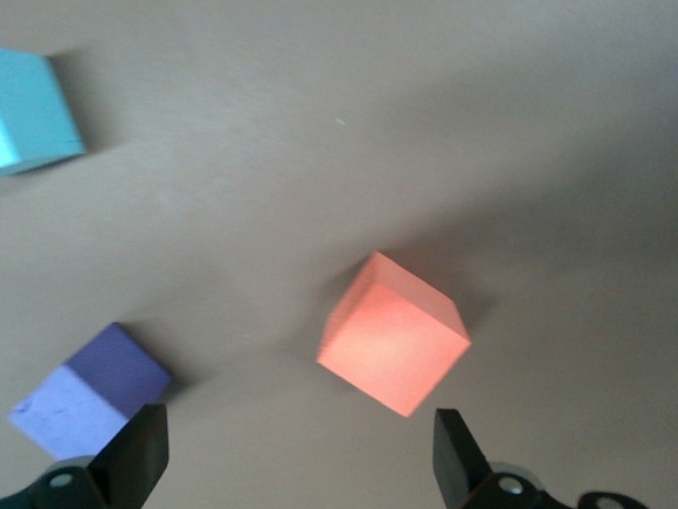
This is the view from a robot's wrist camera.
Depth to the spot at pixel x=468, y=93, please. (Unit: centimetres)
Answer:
About 26.5 centimetres from the camera.
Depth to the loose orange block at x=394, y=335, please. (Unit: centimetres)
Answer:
About 24.8 centimetres from the camera.
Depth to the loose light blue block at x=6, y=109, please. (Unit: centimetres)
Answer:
About 22.8 centimetres from the camera.
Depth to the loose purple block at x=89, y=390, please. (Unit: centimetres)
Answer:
About 26.9 centimetres from the camera.
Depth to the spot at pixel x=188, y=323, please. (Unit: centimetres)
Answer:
About 31.7 centimetres from the camera.
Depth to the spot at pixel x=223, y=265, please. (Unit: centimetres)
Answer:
About 30.3 centimetres from the camera.
